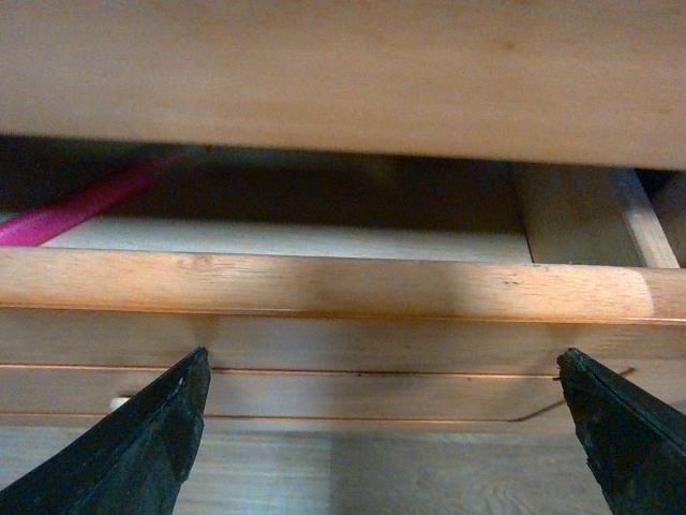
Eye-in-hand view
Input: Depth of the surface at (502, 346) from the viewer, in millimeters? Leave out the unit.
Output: 95
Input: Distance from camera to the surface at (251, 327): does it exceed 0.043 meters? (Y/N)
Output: Y
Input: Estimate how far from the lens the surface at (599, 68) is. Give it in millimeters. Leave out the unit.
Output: 81
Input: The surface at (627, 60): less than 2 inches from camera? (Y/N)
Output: N
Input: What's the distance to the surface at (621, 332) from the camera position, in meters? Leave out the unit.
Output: 0.092
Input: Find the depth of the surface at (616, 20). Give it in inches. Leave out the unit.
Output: 2.8
